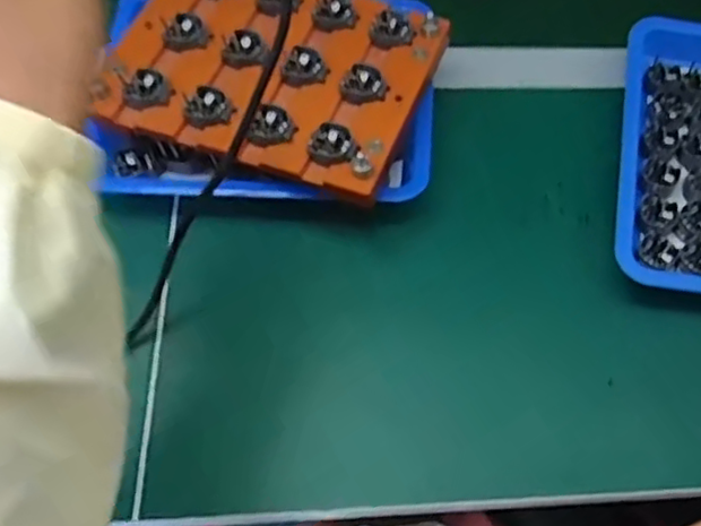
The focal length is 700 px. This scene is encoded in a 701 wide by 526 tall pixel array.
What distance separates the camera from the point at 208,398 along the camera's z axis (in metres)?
0.485

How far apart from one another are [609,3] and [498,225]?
112.3cm

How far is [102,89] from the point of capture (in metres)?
0.476

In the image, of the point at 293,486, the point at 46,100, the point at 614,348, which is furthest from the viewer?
the point at 293,486

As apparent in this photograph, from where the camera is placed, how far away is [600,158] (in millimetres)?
460

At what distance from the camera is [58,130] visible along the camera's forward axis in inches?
11.60

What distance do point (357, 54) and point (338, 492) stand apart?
0.290 m

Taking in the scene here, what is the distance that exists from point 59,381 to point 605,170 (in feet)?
1.118

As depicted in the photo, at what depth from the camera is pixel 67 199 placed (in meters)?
0.294

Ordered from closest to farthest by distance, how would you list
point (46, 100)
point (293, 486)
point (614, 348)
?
point (46, 100) → point (614, 348) → point (293, 486)

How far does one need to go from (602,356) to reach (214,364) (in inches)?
10.10

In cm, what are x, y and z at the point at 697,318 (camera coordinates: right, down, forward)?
(21.9, 3.4, 41.2)

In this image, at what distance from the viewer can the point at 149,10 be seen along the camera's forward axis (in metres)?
0.510

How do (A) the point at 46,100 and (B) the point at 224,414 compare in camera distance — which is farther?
(B) the point at 224,414

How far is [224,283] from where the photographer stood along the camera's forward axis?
490 mm

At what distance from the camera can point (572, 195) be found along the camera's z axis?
46.2cm

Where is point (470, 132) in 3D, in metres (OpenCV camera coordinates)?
(0.083, -0.088, 0.483)

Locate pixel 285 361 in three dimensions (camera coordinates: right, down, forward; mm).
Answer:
(-42, 67, 490)

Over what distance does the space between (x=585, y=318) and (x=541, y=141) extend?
127 millimetres

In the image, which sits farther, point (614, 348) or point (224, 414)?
point (224, 414)

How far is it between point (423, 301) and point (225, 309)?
0.130 m

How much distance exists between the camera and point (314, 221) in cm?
48.0
